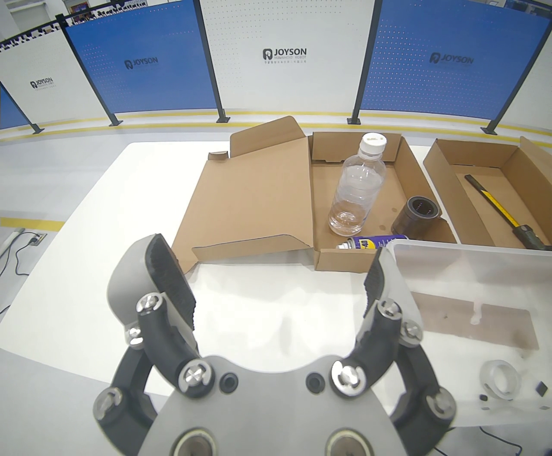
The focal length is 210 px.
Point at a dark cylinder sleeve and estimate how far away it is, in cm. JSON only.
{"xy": [420, 211], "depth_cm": 35.0}
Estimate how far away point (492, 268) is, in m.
0.285
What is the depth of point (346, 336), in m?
0.297
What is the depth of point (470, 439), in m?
0.212
